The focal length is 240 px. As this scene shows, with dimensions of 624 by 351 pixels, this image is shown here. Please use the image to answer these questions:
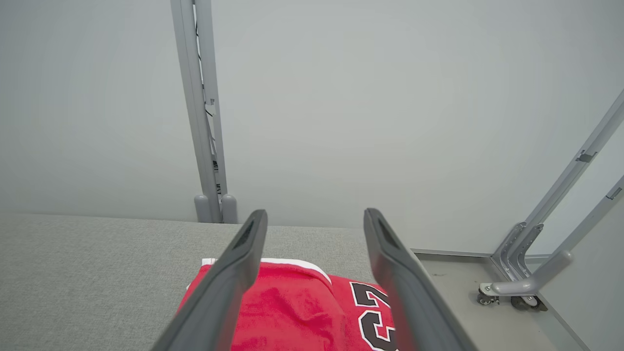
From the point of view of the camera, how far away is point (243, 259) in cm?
8.4

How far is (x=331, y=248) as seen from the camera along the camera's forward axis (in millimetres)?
374

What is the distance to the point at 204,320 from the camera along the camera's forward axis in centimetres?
6.3

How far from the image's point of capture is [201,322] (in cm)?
6.2

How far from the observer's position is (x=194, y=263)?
35.0 centimetres

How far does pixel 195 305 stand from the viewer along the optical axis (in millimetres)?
67
